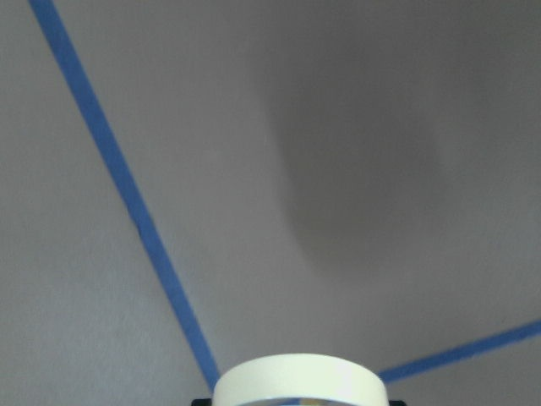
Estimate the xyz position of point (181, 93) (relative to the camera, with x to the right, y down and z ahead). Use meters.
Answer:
(-0.044, -0.055, 0.193)

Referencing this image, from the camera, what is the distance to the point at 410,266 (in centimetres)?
22.2

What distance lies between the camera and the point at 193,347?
235 mm

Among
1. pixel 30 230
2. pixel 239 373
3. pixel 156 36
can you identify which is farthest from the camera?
pixel 30 230

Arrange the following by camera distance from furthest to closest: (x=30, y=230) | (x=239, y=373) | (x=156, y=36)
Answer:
(x=30, y=230), (x=156, y=36), (x=239, y=373)

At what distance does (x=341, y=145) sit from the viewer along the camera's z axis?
7.97 inches

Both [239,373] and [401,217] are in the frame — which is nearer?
[239,373]

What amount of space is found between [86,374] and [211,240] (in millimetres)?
117

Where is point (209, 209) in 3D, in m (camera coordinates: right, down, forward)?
(-0.033, 0.002, 0.210)

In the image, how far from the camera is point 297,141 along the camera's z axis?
20.1 centimetres

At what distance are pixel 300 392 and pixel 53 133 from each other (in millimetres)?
168

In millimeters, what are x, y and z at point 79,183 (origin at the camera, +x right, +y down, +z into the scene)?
(-99, -11, 204)

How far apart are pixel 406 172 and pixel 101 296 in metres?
0.182

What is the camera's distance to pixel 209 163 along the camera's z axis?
0.203 metres

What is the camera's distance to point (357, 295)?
22.6 cm

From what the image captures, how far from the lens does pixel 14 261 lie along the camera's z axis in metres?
0.214

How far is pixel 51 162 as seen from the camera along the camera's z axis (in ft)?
0.658

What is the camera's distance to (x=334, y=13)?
187 millimetres

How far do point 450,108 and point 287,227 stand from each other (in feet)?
0.338

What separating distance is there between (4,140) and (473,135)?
0.782ft

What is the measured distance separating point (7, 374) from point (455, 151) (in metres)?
0.284

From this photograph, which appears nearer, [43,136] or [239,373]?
[239,373]

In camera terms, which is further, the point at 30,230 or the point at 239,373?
the point at 30,230
